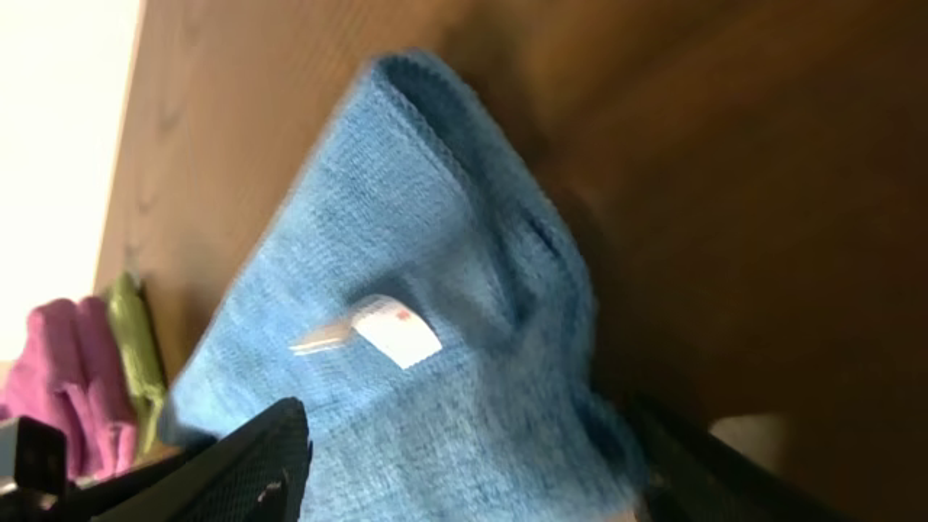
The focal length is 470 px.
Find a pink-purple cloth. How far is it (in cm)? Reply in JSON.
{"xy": [65, 382], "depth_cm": 36.9}
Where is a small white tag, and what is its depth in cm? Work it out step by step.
Location: (387, 324)
Edges: (365, 304), (426, 356)
Size in pixels = sqrt((426 - 365)^2 + (356 - 304)^2) = 80 px
Actual size: about 2.2 cm
Depth = focal length * actual size / size in pixels = 470 * 2.2 / 80 = 12.9 cm
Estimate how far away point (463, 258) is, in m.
0.110
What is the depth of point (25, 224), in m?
0.573
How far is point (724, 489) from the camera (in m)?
0.060
